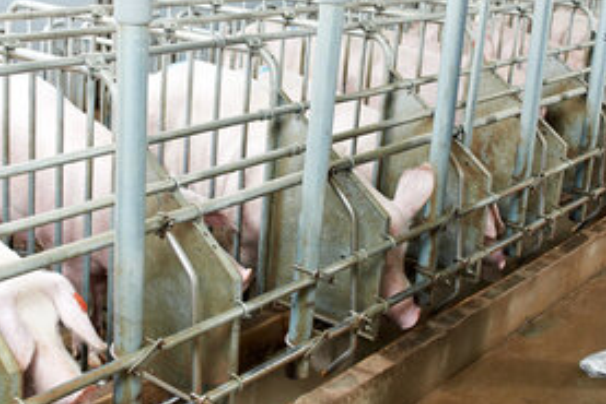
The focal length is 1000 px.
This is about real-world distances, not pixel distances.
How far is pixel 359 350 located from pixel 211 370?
1300 mm

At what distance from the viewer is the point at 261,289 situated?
403cm

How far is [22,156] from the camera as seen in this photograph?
4.28 meters

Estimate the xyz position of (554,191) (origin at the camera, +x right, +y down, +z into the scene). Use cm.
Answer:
(124, -6, 499)

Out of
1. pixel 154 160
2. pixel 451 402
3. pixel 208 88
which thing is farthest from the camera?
pixel 208 88

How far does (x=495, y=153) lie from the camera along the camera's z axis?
4.86m

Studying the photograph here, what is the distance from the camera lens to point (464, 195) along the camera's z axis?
426 cm

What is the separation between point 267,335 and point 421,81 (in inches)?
52.6

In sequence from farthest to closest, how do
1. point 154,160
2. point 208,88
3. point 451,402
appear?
point 208,88 > point 451,402 > point 154,160

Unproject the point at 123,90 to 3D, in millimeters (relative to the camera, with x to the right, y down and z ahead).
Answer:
(-461, -287, 2529)

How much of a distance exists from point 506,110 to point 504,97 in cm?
30

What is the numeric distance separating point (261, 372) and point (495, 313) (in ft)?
4.67

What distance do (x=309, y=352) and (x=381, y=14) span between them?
7.79ft

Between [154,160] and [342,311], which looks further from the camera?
[342,311]

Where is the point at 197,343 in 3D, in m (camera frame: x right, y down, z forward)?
(-0.31, 0.42, 3.00)

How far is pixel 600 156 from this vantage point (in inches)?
234

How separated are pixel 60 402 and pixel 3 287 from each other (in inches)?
14.1

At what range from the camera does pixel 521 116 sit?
458 cm

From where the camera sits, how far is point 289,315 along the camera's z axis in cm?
381

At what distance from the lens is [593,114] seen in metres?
5.35

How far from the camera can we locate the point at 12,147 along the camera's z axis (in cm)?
430

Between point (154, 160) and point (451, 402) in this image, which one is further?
point (451, 402)

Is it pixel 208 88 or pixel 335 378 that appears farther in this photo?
pixel 208 88
